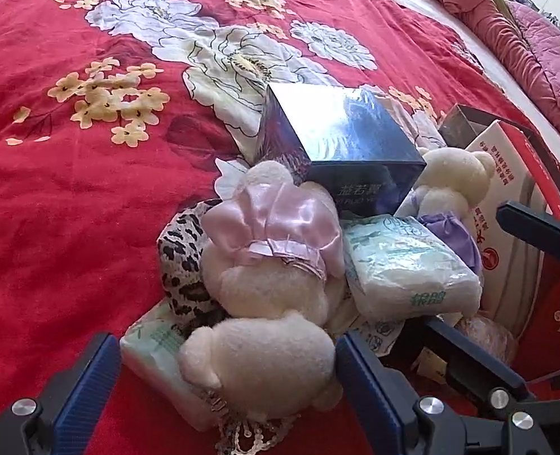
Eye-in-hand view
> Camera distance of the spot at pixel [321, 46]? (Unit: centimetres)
~35.4 cm
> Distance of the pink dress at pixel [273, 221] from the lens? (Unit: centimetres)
~12.5 cm
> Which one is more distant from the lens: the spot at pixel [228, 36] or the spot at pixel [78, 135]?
the spot at pixel [228, 36]
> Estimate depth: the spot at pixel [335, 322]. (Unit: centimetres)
~13.8 cm
